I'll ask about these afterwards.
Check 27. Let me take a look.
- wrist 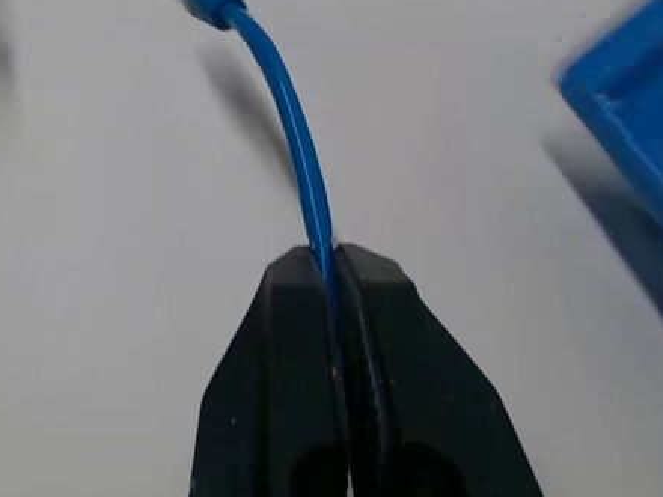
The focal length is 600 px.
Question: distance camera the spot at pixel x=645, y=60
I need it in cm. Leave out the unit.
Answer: 15.7

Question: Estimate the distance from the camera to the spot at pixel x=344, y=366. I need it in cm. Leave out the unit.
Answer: 8.0

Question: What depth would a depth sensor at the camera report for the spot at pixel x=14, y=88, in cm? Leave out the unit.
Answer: 18.0

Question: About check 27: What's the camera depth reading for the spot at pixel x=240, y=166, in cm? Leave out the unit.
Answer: 17.0

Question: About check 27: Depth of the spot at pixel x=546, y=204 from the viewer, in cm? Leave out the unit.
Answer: 18.2

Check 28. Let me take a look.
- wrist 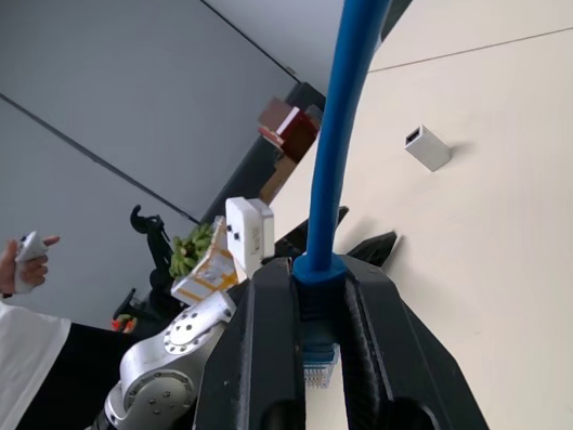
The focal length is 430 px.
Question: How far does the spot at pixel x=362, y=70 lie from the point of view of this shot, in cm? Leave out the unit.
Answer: 6.7

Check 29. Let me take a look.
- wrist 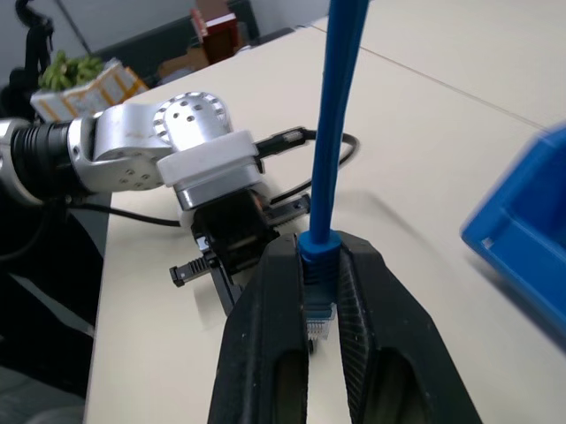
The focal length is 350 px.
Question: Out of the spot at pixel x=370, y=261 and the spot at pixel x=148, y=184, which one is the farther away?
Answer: spot at pixel x=148, y=184

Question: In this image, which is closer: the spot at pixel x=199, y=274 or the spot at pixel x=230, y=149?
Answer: spot at pixel x=230, y=149

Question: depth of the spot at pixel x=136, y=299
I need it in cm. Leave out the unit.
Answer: 27.7

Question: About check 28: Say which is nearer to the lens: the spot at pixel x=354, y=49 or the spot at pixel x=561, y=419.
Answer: spot at pixel x=354, y=49

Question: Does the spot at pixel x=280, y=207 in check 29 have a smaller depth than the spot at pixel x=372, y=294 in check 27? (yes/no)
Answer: No

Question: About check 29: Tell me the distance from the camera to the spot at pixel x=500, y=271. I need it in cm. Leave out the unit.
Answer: 18.4

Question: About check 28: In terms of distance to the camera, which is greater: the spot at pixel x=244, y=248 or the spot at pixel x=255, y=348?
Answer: spot at pixel x=244, y=248

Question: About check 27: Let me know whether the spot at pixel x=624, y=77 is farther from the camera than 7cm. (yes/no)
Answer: Yes

